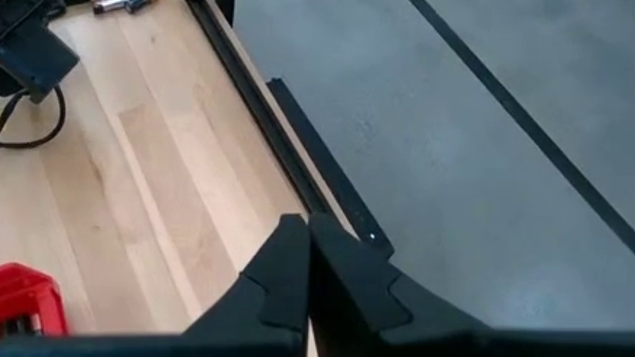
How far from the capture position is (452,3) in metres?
2.141

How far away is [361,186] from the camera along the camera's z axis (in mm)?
1587

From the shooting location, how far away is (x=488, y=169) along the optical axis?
68.49 inches

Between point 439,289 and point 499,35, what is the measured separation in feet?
3.939

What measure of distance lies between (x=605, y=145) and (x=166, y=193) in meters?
1.880

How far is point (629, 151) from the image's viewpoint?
1.918 metres

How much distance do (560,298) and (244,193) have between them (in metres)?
1.365

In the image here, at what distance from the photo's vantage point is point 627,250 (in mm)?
1700

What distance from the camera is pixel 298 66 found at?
5.818 ft

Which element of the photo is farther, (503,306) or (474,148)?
(474,148)

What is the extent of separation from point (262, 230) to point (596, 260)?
1.507m

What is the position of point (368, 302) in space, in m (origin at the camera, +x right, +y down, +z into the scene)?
(0.007, 0.018, 0.069)

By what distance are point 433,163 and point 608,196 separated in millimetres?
634

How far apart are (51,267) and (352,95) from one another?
1.436 m

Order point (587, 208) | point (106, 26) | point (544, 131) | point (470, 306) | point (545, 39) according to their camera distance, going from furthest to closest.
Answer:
1. point (545, 39)
2. point (544, 131)
3. point (587, 208)
4. point (470, 306)
5. point (106, 26)

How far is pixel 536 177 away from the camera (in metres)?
1.764

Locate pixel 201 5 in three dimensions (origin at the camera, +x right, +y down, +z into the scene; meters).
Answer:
(-0.161, -0.240, 0.629)

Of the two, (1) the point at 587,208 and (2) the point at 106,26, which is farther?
(1) the point at 587,208

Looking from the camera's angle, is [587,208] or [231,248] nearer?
[231,248]

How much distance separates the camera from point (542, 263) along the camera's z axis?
160.4 cm

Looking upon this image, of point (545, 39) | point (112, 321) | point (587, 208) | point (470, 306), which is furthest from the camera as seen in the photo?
point (545, 39)

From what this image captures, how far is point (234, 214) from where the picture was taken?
0.510 m

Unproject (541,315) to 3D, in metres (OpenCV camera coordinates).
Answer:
(0.662, 0.410, 1.518)
